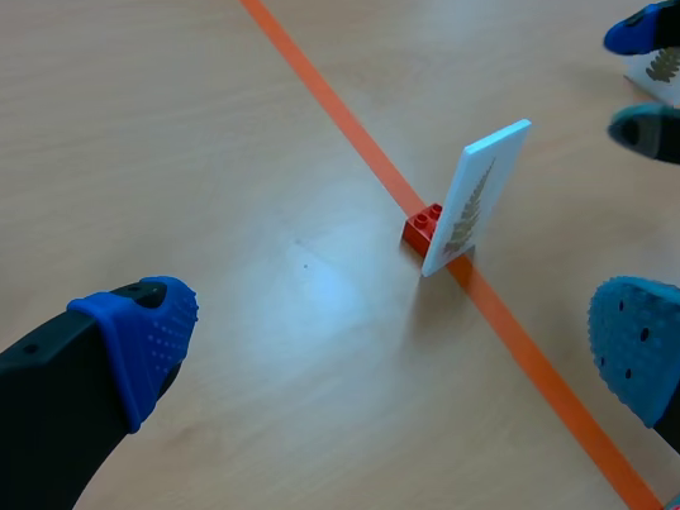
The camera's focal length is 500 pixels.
Quick one: depth of the small red block at pixel (424, 229)? Answer in millimetres. 348 mm
Report the depth value at pixel (229, 496). Answer in millimetres. 256 mm
Would you say pixel (309, 375) or pixel (385, 219) is farther from the camera? pixel (385, 219)
hey which is further back, pixel (75, 217) or pixel (604, 72) pixel (604, 72)
closer to camera: pixel (241, 222) or pixel (342, 478)? pixel (342, 478)
Now find how far the small red block at pixel (424, 229) is from pixel (604, 72). Answer in millimetres. 322 mm
how far is it pixel (342, 478) to pixel (75, 217)
Answer in millimetres. 242 mm
